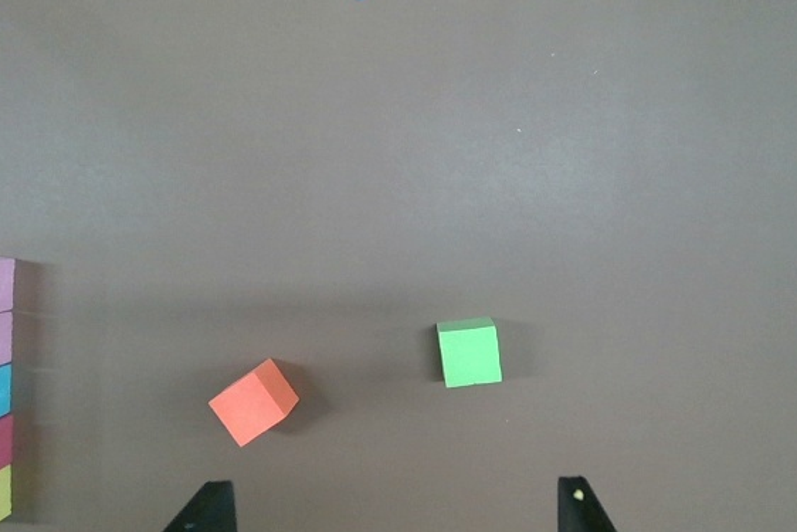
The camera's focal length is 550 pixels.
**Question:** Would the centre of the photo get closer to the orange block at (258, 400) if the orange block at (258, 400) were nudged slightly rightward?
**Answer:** Yes.

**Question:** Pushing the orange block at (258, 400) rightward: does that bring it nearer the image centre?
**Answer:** Yes.

